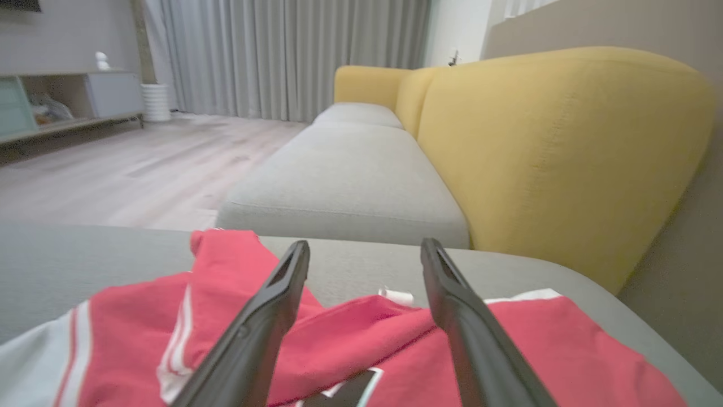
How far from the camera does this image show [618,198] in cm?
46.3

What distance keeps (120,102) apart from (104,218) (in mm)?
1736

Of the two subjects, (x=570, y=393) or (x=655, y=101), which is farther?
(x=655, y=101)

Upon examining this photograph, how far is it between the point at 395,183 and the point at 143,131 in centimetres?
273.7

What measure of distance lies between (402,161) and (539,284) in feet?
1.942

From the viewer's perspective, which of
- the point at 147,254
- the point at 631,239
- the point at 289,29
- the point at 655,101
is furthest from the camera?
the point at 289,29

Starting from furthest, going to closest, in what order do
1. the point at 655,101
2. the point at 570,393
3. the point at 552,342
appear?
the point at 655,101 > the point at 552,342 > the point at 570,393

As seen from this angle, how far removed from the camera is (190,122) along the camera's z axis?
2.928 meters

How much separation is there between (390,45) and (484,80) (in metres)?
2.887

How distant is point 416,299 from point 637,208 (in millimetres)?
469

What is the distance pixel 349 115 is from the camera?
178.4 centimetres

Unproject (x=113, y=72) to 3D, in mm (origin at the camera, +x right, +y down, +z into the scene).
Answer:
(-1959, -1222, 2106)

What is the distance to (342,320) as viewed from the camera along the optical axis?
0.688ft

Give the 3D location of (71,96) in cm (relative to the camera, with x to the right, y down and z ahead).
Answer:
(-214.8, -96.4, 194.5)

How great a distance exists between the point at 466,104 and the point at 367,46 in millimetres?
2843

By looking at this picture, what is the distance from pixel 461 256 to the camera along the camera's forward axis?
0.412m

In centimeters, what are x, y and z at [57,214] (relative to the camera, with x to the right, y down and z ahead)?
(-126.4, -5.1, 110.3)

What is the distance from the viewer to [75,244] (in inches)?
13.45

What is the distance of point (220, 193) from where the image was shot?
1.414m

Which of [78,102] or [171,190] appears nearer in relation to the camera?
[171,190]

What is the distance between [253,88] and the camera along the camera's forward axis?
329.0 centimetres

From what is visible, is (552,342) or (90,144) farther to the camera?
(90,144)

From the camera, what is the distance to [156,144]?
2091 millimetres
